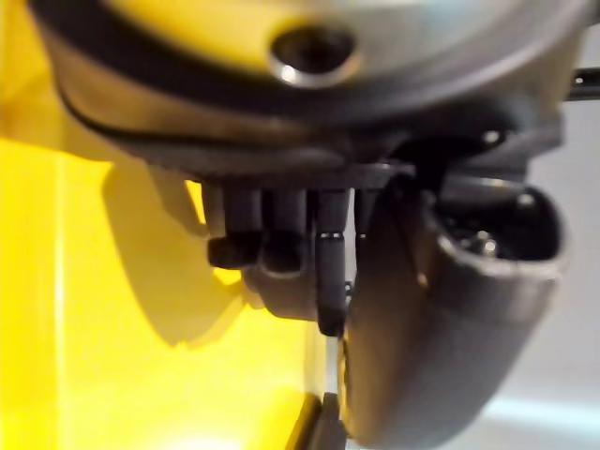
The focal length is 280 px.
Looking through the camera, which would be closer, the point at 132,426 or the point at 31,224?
the point at 31,224

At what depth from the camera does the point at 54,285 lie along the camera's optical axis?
8.6 centimetres

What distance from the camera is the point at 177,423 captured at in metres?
0.132

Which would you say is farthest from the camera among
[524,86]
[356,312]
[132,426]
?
[132,426]

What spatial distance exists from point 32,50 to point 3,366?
3.50 inches

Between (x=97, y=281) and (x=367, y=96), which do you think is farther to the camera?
(x=97, y=281)

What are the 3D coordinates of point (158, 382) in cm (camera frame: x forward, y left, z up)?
(12.3, 6.7, -6.1)

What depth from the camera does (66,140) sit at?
87 mm

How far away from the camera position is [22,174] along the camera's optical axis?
3.09 inches

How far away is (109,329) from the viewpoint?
10.2 centimetres

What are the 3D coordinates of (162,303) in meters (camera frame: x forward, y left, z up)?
(0.124, 0.066, -0.027)

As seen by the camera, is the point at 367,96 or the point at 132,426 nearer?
the point at 367,96

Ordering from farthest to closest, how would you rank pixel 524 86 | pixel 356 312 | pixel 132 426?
pixel 132 426, pixel 356 312, pixel 524 86

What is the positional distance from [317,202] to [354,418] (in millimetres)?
76

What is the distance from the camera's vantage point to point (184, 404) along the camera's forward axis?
13.6 cm

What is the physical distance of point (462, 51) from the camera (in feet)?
0.135

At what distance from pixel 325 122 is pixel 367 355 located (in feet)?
0.180

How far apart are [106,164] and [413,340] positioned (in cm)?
11.1

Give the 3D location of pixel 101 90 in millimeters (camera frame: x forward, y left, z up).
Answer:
(49, 37, 26)

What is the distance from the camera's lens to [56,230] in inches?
3.41

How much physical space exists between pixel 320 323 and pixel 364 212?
0.053 meters

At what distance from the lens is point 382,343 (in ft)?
0.206

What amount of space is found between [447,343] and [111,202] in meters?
0.113
